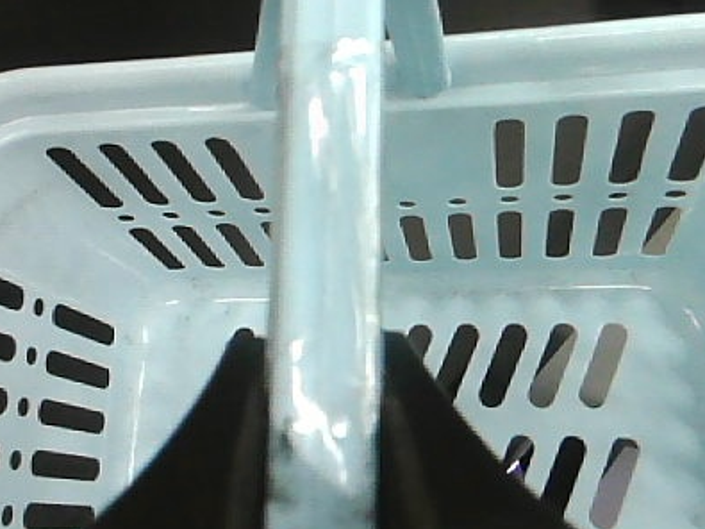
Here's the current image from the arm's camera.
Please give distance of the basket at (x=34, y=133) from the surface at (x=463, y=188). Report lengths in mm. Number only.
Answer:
129
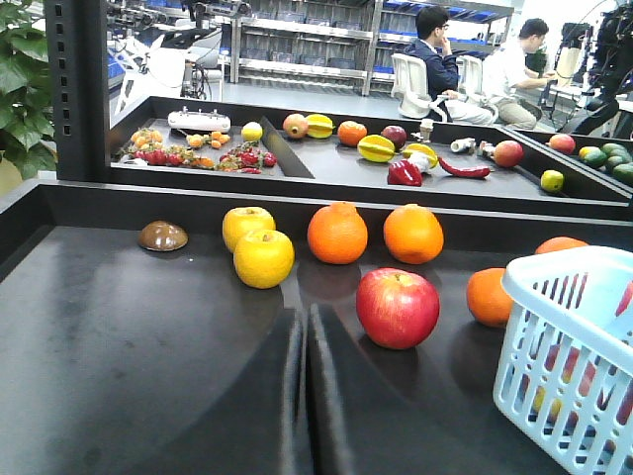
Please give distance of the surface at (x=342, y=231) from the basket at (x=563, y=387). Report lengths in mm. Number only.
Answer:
378
